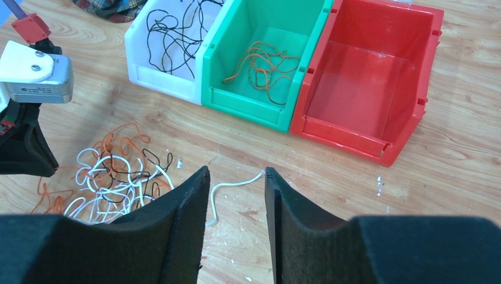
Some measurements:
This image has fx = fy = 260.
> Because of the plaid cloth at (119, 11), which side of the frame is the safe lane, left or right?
Right.
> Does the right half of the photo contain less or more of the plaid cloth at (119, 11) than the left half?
Less.
